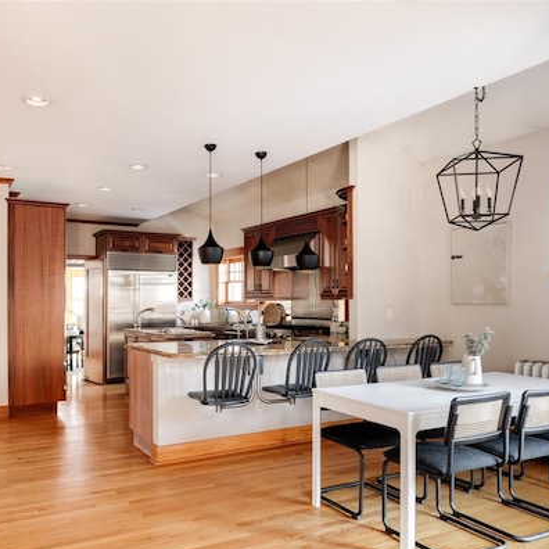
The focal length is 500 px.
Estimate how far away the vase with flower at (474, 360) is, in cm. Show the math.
Edge pixels: (484, 327), (471, 385)
Real size ≈ 39.0 cm
Size in the image = √((484 − 471)² + (385 − 327)²) = 59 px
Distance from the camera = focal length × real size ÷ size in the image = 500 × 39.0 ÷ 59 = 330.5 cm
